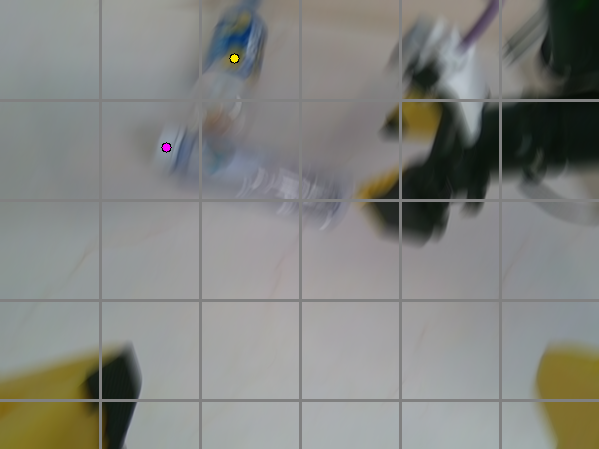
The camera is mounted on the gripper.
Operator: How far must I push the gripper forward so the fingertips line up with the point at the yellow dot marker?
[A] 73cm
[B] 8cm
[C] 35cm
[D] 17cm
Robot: C
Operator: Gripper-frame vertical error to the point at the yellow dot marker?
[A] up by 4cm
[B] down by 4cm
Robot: A
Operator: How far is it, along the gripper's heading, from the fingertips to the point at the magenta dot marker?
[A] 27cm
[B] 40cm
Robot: A
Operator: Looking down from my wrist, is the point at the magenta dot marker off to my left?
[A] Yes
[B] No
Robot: A
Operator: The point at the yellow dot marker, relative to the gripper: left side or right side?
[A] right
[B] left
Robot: B
